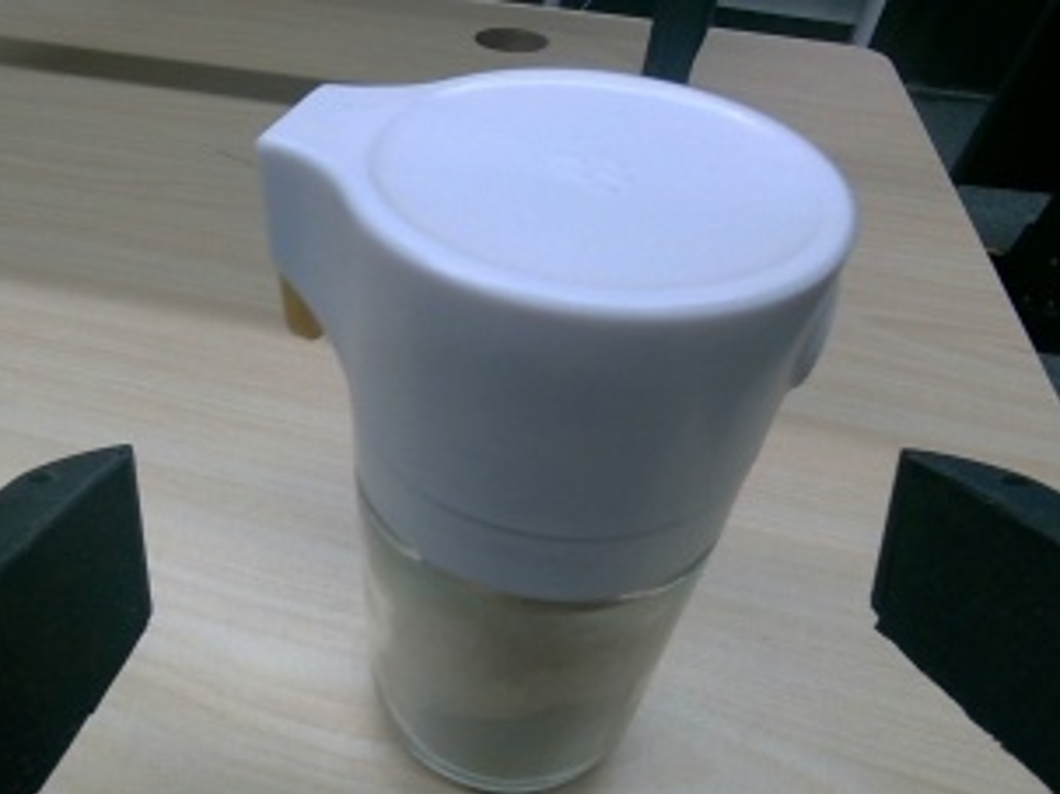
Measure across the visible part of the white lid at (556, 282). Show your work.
True size ≈ 7.4 cm
Endpoints: (556, 71), (556, 596)
Size in pixels = 596 − 71 = 525 px
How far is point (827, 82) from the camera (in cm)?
48.5
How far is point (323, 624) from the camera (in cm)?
19.2
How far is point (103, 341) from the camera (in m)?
0.272
